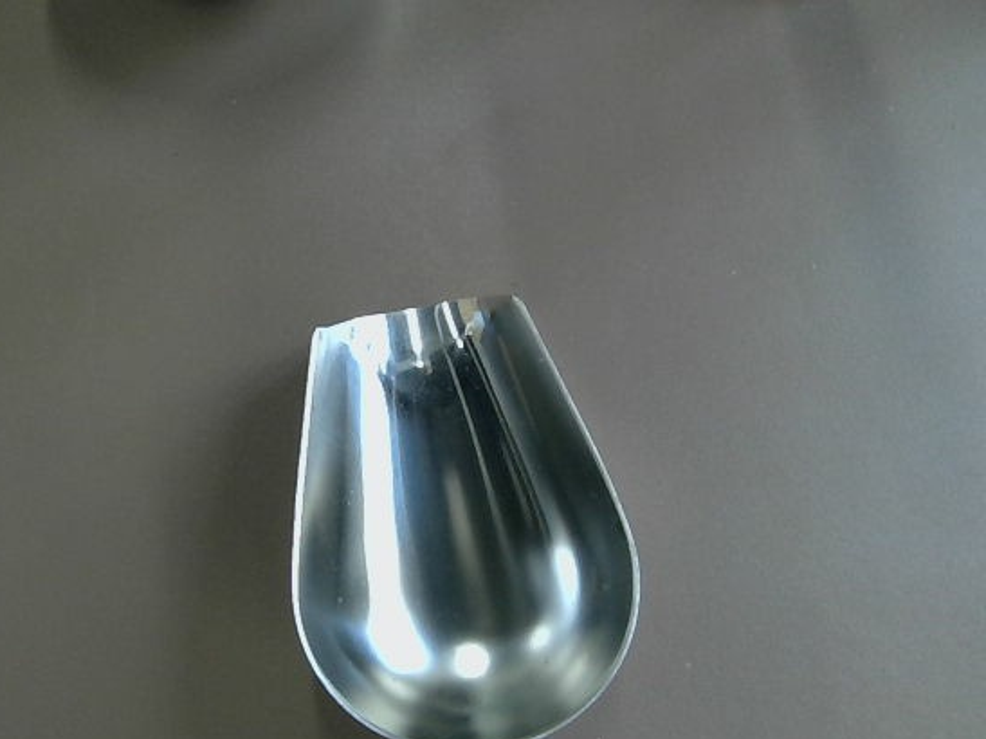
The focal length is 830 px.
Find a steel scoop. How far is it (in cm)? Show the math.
Position in the image: (467, 559)
Endpoints: (294, 581), (637, 581)
Size in the image = 637 − 294 = 343 px
Actual size ≈ 10.3 cm
Depth = focal length × actual size / size in the image = 830 × 10.3 / 343 = 24.9 cm
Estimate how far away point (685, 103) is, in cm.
31.2
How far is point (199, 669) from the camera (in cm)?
28.0
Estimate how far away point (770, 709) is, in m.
0.266
